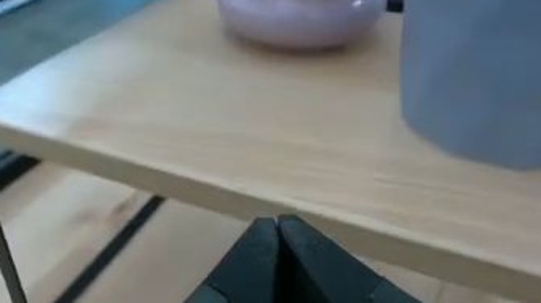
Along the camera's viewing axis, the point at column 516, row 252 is 6.1 inches out.
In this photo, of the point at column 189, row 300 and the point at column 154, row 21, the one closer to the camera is the point at column 189, row 300.
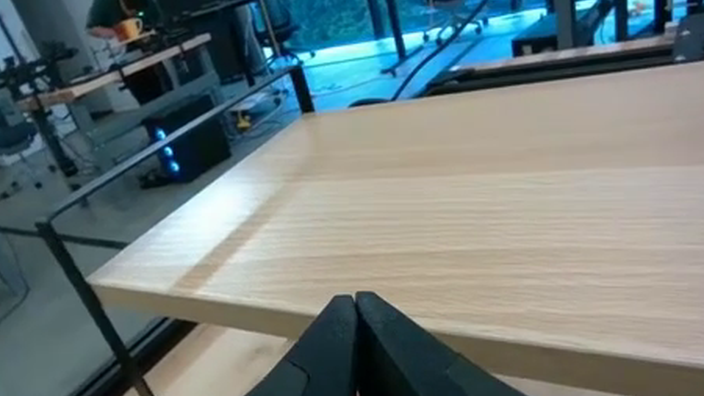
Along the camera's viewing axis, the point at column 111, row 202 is 137.1 inches out.
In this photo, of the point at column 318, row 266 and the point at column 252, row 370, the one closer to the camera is the point at column 318, row 266.
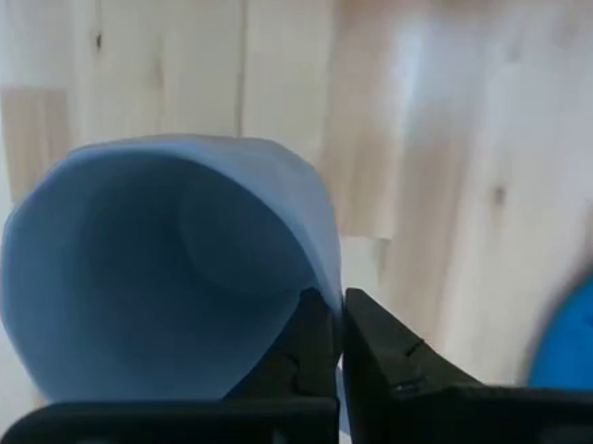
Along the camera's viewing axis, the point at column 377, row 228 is 10.0 inches out.
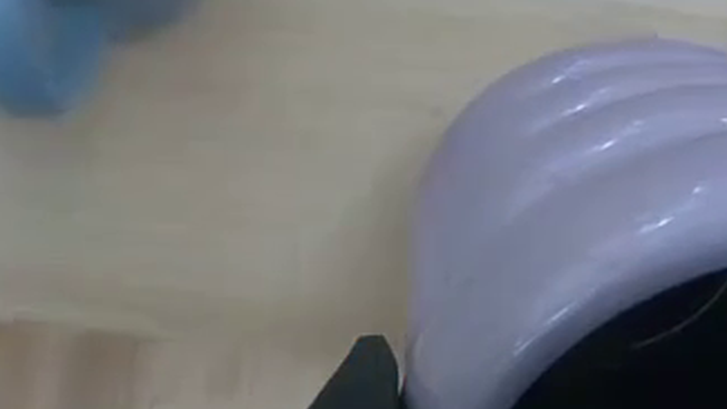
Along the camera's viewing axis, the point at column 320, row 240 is 7.6 inches out.
